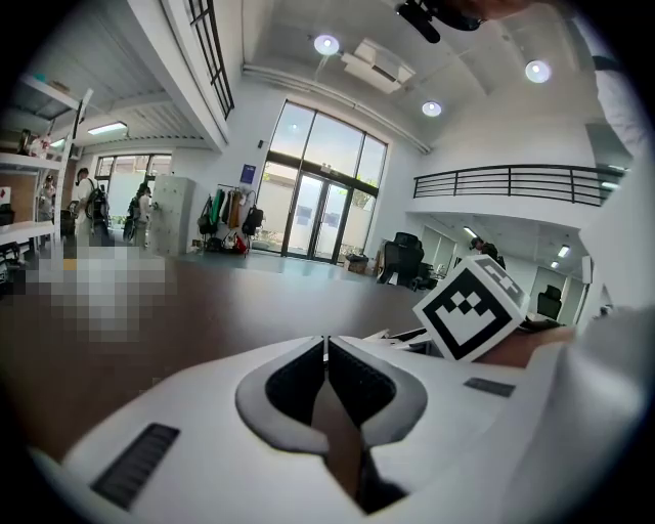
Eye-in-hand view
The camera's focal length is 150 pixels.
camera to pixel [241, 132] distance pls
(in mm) 2854
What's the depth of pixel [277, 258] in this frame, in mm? 4027
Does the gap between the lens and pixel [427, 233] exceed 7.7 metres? No
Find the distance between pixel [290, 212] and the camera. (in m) 4.110
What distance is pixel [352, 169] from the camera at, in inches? 172.1
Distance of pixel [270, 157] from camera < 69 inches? No
